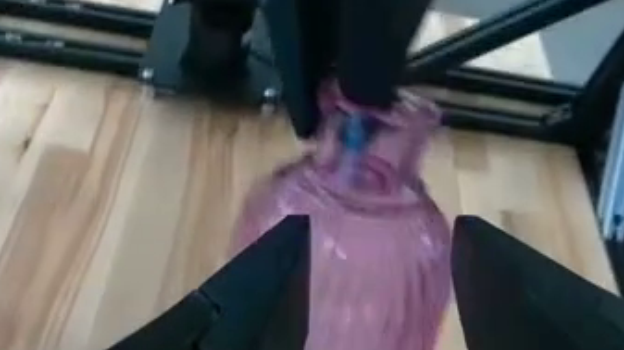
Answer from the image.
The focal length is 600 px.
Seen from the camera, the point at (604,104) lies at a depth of 22 inches.
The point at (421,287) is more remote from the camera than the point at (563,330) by 3 inches.
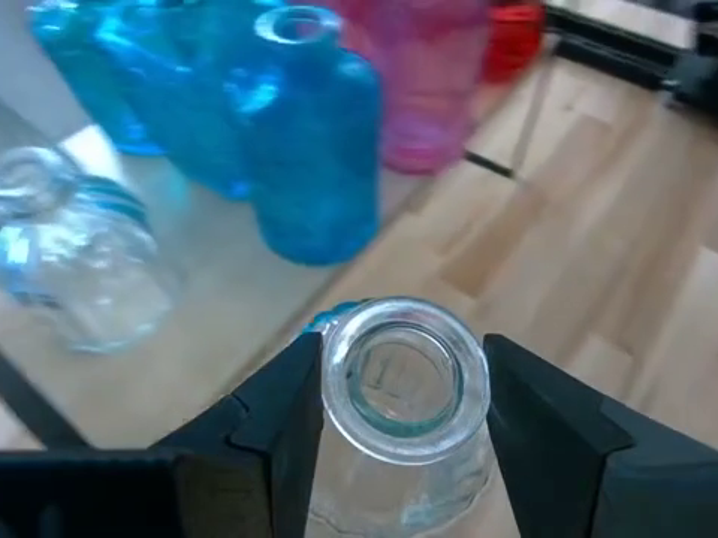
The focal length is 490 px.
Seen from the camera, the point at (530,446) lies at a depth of 3 inches.
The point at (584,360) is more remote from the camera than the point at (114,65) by 6 inches.
